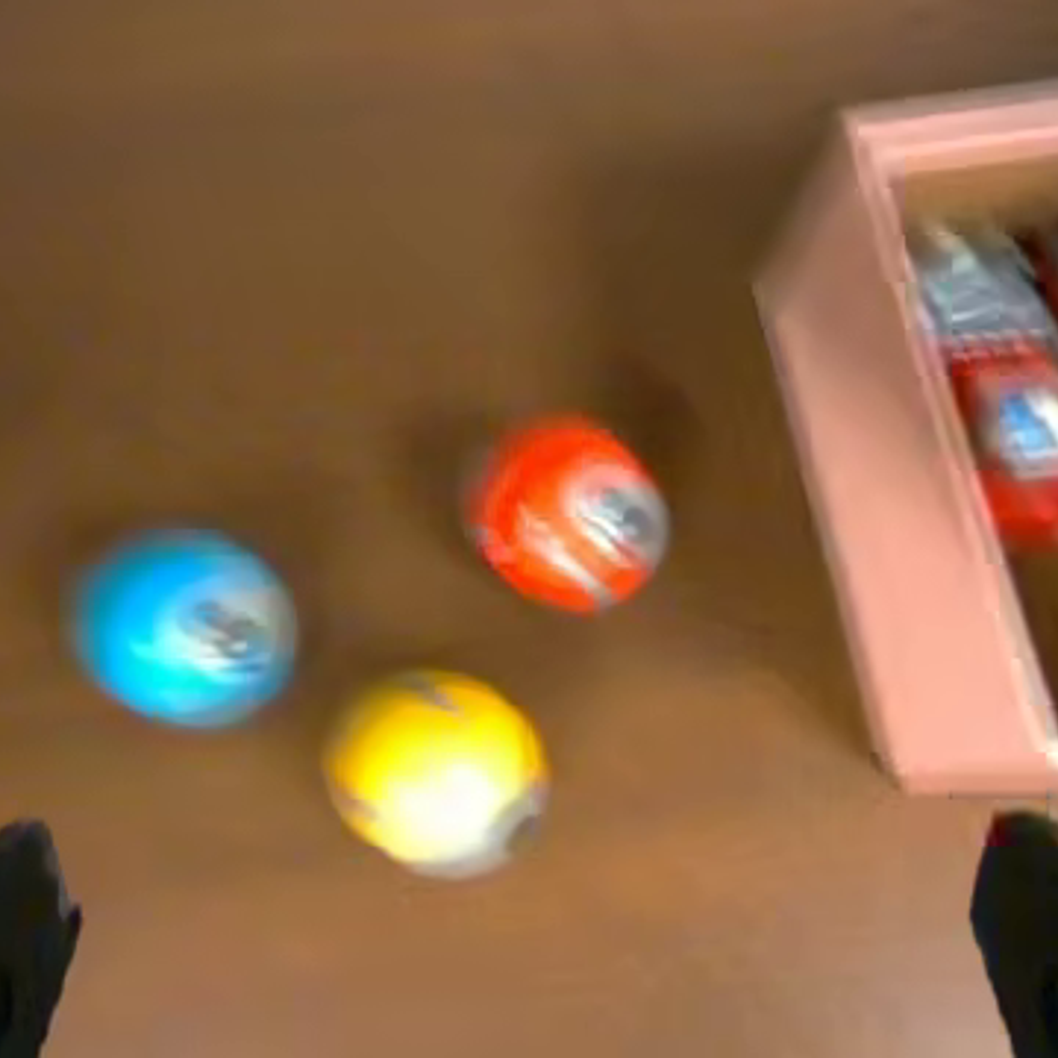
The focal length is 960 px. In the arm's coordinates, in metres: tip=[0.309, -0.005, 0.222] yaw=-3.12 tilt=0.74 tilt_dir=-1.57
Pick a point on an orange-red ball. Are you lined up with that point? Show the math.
Orange-red ball: at (565, 512)
Where the gripper would land, going straight down: (512, 832)
Offset right in the image: about 0.014 m
Offset up in the image: about 0.095 m
Image right, in the arm's axes = (cos(yaw), sin(yaw)) = (cos(-3.12), sin(-3.12)) = (-1.000, -0.022)
Image up, in the arm's axes = (-sin(yaw), cos(yaw)) = (0.022, -1.000)
Move = offset right * image right + offset up * image up = 0.014 * (-1.000, -0.022) + 0.095 * (0.022, -1.000) = (-0.012, -0.095) m
New position = tip + move = (0.309, -0.005) + (-0.012, -0.095) = (0.297, -0.100) m
Distance to move = sqrt((-0.012)^2 + (-0.095)^2) = 0.096 m
Lined up (within 0.02 m)? 0.096 >= 0.02, so no
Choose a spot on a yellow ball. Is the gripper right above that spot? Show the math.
Yellow ball: at (433, 771)
Where the gripper would land, going straight down: (512, 832)
Offset right in the image: about -0.024 m
Offset up in the image: about 0.017 m
Image right, in the arm's axes = (cos(yaw), sin(yaw)) = (cos(-3.12), sin(-3.12)) = (-1.000, -0.022)
Image up, in the arm's axes = (-sin(yaw), cos(yaw)) = (0.022, -1.000)
Move = offset right * image right + offset up * image up = -0.024 * (-1.000, -0.022) + 0.017 * (0.022, -1.000) = (0.024, -0.016) m
New position = tip + move = (0.309, -0.005) + (0.024, -0.016) = (0.333, -0.021) m
Distance to move = sqrt(0.024^2 + (-0.016)^2) = 0.029 m
Lined up (within 0.02 m)? 0.029 >= 0.02, so no
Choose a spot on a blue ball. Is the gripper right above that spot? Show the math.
Blue ball: at (180, 624)
Where the gripper would land, going straight down: (512, 832)
Offset right in the image: about -0.100 m
Offset up in the image: about 0.058 m
Image right, in the arm's axes = (cos(yaw), sin(yaw)) = (cos(-3.12), sin(-3.12)) = (-1.000, -0.022)
Image up, in the arm's axes = (-sin(yaw), cos(yaw)) = (0.022, -1.000)
Move = offset right * image right + offset up * image up = -0.100 * (-1.000, -0.022) + 0.058 * (0.022, -1.000) = (0.101, -0.056) m
New position = tip + move = (0.309, -0.005) + (0.101, -0.056) = (0.410, -0.061) m
Distance to move = sqrt(0.101^2 + (-0.056)^2) = 0.115 m
Lined up (within 0.02 m)? 0.115 >= 0.02, so no
